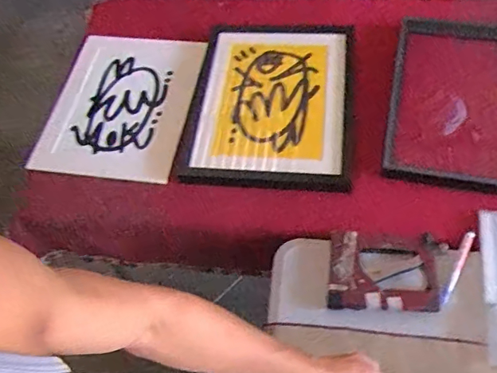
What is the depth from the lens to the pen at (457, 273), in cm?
75.6
